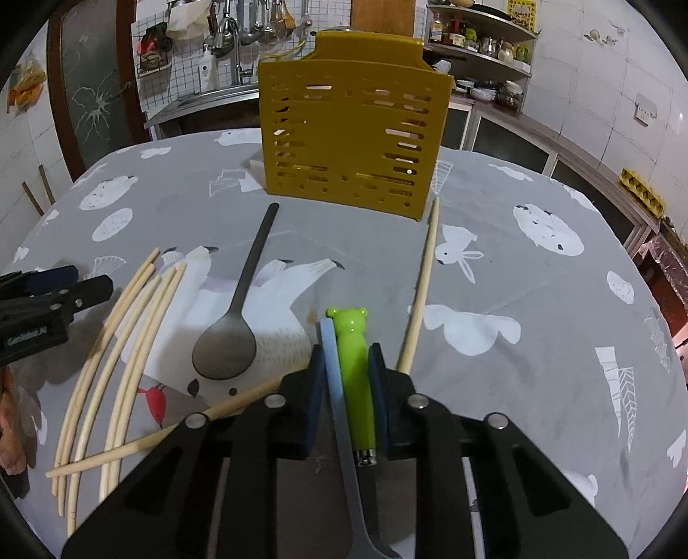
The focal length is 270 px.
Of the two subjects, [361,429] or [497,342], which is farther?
[497,342]

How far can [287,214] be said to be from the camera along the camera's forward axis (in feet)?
0.72

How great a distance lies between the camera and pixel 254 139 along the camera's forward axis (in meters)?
0.33

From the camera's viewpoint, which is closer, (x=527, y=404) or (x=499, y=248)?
(x=527, y=404)

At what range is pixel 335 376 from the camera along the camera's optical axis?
117 millimetres

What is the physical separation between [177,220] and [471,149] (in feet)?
4.89

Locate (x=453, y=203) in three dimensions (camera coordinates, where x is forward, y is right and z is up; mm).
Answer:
(244, 110, 80)

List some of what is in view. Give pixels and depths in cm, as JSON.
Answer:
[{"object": "light blue utensil handle", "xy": [331, 369], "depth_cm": 12.0}, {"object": "dark spoon", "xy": [234, 323], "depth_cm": 14.2}, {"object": "yellow slotted utensil holder", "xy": [351, 137], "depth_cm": 18.8}, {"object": "green bear-topped handle", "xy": [353, 369], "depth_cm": 11.9}]

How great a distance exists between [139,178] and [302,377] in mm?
387

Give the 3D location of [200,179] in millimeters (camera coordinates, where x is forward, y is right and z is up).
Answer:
(261, -170, 120)

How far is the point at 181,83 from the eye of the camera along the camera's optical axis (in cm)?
90.4

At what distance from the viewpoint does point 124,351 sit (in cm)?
12.3

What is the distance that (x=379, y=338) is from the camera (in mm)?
146

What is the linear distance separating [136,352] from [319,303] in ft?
0.40

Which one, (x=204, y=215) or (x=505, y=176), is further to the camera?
(x=505, y=176)

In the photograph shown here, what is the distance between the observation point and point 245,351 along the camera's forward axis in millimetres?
133

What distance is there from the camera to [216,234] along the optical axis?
20.0 cm

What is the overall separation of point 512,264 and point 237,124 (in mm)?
1065
